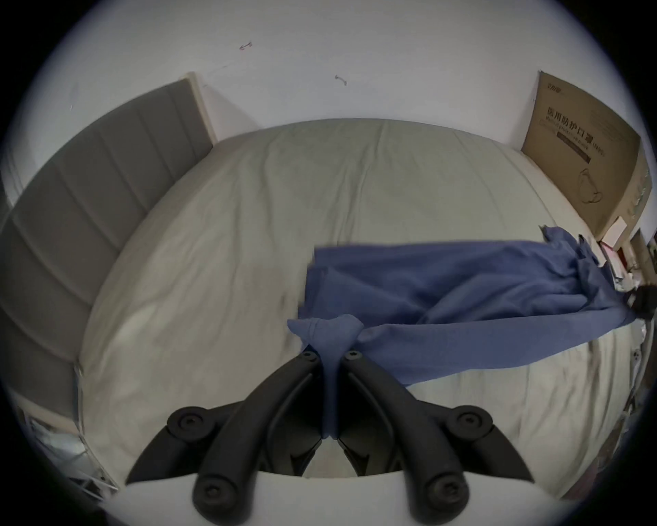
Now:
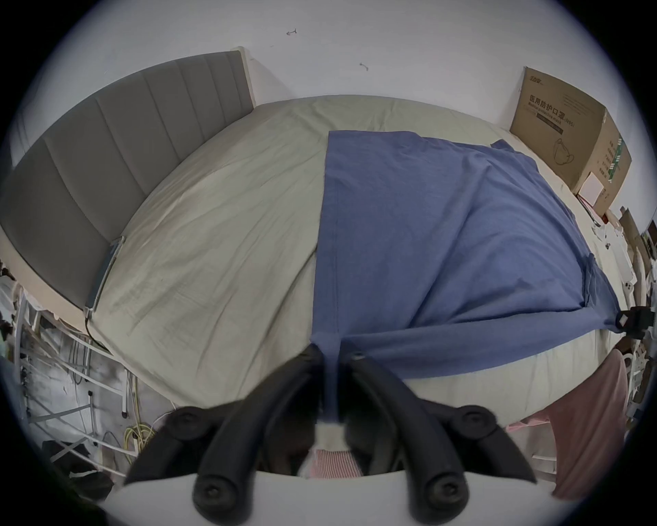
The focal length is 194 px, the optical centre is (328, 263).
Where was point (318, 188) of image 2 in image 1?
hidden
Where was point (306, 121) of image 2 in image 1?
[243, 193]
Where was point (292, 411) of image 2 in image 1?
on the gripper
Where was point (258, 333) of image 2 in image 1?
out of view
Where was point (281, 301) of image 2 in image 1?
out of view
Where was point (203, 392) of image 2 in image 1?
out of view
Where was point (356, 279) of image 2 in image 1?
out of view
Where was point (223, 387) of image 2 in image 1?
out of view
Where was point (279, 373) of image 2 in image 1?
on the gripper
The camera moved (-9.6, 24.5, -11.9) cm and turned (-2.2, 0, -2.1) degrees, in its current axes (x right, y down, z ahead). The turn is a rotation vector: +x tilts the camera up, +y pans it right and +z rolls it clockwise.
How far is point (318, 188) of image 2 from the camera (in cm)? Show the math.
Match in image 1: hidden, so can't triangulate
Depth ≈ 25.4 cm
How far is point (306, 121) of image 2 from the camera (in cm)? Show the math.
Match in image 1: (243, 193)
Lens distortion: too large to triangulate
Depth ≈ 45.0 cm
